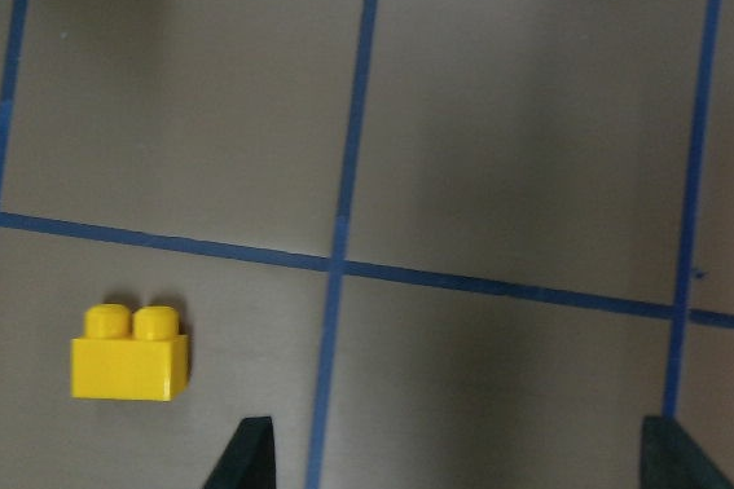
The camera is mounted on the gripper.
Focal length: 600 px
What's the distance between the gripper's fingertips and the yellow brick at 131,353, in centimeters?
The yellow brick at 131,353 lies roughly 29.4 cm from the fingertips.
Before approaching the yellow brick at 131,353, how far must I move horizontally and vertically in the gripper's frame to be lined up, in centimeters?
The alignment correction needed for the yellow brick at 131,353 in the gripper's own frame is 19.4 cm left and 5.8 cm down.
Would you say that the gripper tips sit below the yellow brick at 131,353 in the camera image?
Yes.
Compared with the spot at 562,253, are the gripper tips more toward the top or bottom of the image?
The gripper tips are nearer the bottom of the image than the spot at 562,253.
